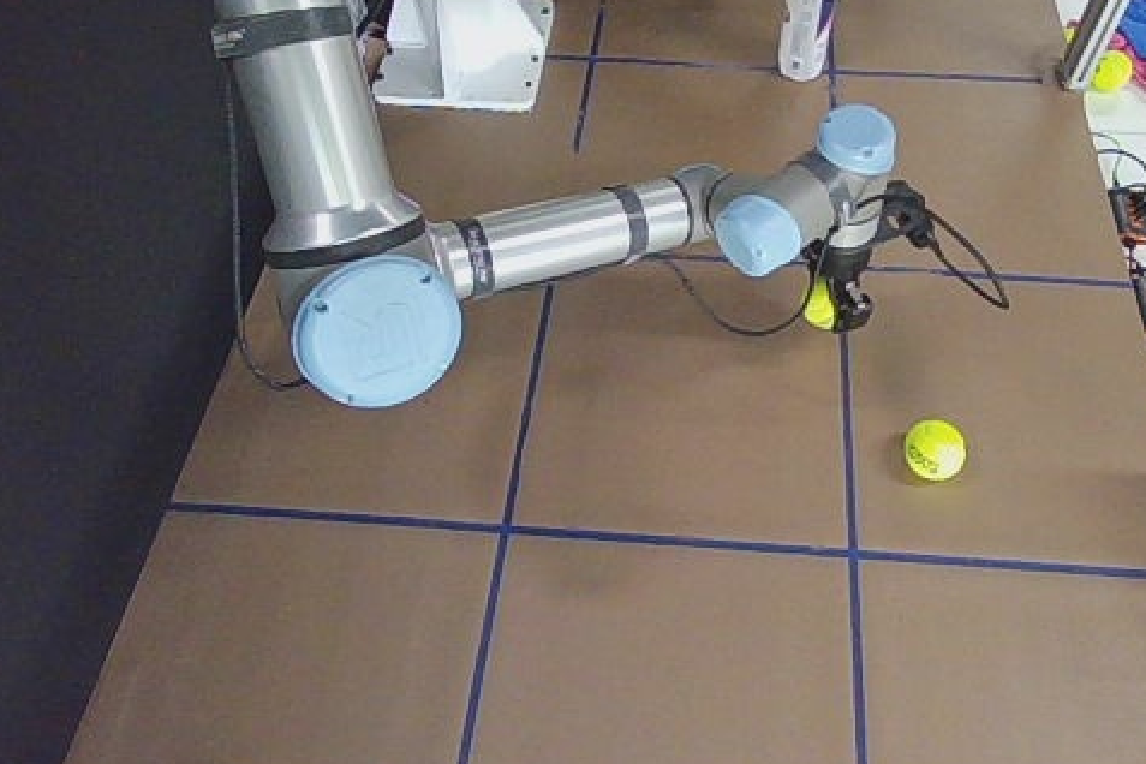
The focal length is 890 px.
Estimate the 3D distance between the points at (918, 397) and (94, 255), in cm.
98.5
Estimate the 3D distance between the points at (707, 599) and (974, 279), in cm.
57.1
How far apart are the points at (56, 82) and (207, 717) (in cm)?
66.7
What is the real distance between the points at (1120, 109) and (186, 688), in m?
1.624
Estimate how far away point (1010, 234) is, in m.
1.273
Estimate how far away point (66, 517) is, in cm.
100.5
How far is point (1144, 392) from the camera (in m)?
1.125
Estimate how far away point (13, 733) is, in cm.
95.9
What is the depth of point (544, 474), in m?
1.063
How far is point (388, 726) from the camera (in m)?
0.907
